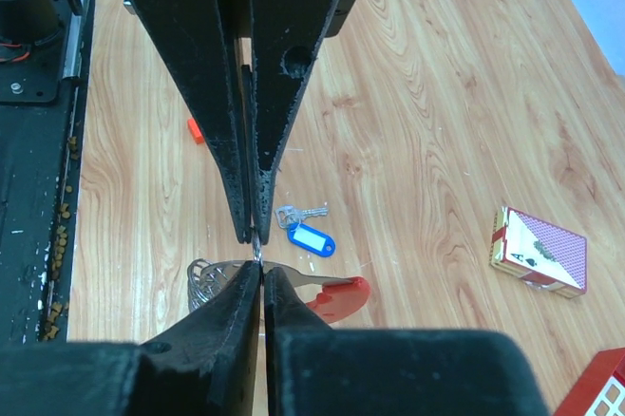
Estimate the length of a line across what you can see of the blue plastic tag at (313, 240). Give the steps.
True span ≈ 4.8 cm
Opposite edges: (289, 229), (334, 250)
Span in the image = √((334 − 289)² + (250 − 229)²) = 50 px
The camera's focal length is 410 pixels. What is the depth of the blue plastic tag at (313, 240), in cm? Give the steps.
Depth = focal length × true span / span in the image = 410 × 4.8 / 50 = 39.4 cm
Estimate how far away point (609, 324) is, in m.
0.406
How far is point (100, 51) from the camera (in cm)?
45.3
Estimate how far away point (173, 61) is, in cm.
10.2
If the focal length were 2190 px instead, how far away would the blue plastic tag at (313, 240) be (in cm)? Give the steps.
Depth = focal length × true span / span in the image = 2190 × 4.8 / 50 = 210.2 cm
